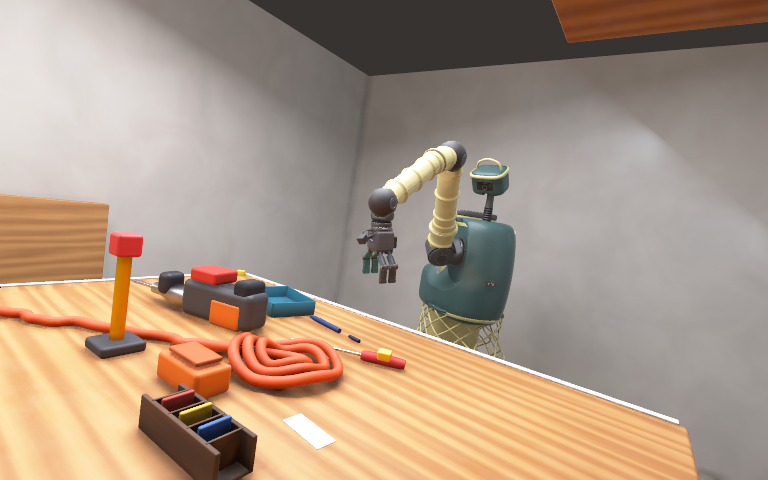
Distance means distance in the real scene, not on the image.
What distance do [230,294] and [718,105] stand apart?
2.677 m

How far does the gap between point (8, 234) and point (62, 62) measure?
2.630ft

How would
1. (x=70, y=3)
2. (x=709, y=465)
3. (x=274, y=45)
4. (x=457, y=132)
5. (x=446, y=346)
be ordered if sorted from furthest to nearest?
(x=457, y=132) > (x=274, y=45) > (x=709, y=465) > (x=70, y=3) > (x=446, y=346)

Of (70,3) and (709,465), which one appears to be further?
(709,465)

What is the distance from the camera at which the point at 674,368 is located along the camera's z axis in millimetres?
2239

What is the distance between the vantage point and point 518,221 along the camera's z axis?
2.748 metres

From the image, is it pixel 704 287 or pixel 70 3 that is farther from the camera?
pixel 704 287

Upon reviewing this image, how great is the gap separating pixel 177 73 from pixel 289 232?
51.21 inches

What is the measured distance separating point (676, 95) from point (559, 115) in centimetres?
62.9

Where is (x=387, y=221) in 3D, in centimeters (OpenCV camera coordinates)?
(1.0, -5.5, 114.6)

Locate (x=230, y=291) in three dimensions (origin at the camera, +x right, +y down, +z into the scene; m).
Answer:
(-0.427, 0.143, 1.082)

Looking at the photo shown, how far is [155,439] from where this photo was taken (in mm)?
574

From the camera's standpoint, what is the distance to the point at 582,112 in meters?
2.535

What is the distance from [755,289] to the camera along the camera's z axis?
2056 millimetres

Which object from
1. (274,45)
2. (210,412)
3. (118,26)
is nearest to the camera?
(210,412)

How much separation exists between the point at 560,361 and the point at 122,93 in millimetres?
2999

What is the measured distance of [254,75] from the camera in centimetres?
256.8

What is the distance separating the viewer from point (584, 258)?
8.235ft

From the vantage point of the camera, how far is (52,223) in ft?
5.730

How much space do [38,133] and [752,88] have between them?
3.547 m

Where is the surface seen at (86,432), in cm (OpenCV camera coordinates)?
(-44.2, 28.6, 57.8)

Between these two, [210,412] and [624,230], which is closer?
[210,412]

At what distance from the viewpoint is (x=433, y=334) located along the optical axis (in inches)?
81.59
